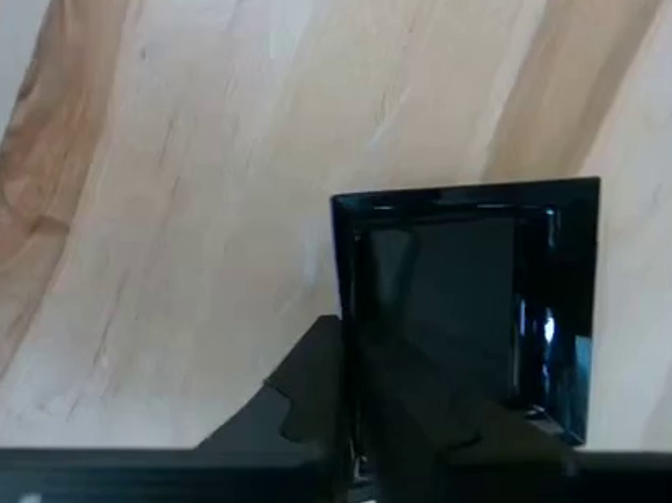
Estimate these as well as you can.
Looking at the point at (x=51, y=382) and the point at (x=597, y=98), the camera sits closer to the point at (x=51, y=382).
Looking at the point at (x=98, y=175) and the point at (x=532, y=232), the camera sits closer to the point at (x=98, y=175).
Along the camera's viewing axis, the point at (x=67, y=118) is 0.09 meters out.
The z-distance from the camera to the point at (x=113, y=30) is 0.09 meters.
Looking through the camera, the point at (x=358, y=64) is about 0.11 meters away.
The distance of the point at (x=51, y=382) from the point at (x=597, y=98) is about 0.14 meters.
